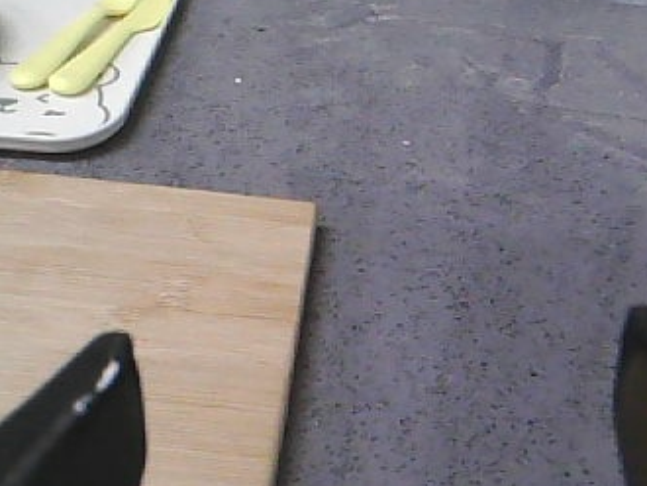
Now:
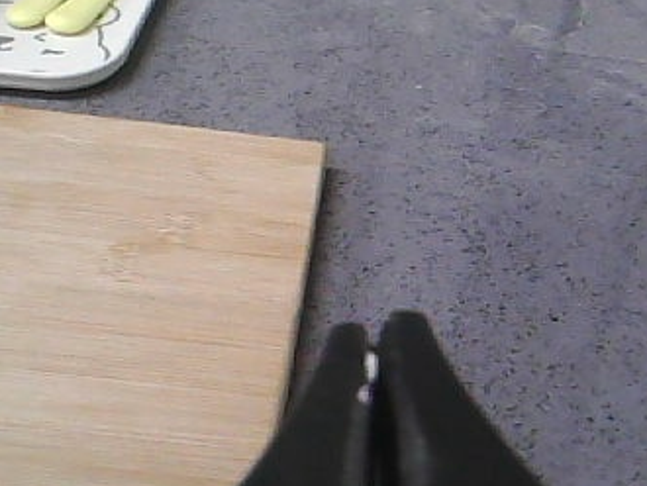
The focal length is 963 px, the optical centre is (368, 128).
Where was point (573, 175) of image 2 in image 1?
[553, 230]
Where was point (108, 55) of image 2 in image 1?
[108, 116]
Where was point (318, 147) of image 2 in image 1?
[309, 207]
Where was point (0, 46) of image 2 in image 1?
[5, 108]
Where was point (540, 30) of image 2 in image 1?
[522, 83]
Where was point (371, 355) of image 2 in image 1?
on the gripper
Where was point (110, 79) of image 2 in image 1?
[110, 140]
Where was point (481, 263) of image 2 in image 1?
[464, 319]
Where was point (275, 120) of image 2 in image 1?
[268, 178]
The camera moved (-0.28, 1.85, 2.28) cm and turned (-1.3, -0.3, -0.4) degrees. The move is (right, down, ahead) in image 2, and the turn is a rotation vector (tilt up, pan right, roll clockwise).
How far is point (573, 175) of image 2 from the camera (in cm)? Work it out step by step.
In image 1: (553, 230)
Lens distortion: small
Corrected for the turn = (553, 230) rotated by (1.3, 0.3, 0.4) degrees = (557, 209)
Parallax in y = 209 - 175 = 34 px
Pixels from centre = 209 - 128 = 81 px
Depth = (focal length * move down - pixels from centre * move ahead) / parallax = (963 * 1.85 - 81 * 2.28) / 34 = (1781.55 - 184.68) / 34 = 1596.87 / 34 = 47.0 cm
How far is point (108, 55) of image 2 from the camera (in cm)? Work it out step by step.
In image 1: (108, 116)
Lens distortion: small
Corrected for the turn = (108, 116) rotated by (1.3, 0.3, 0.4) degrees = (113, 92)
Parallax in y = 92 - 55 = 37 px
Pixels from centre = 92 - 128 = -36 px
Depth = (focal length * move down - pixels from centre * move ahead) / parallax = (963 * 1.85 - (-36) * 2.28) / 37 = (1781.55 - (-82.08)) / 37 = 1863.63 / 37 = 50.4 cm
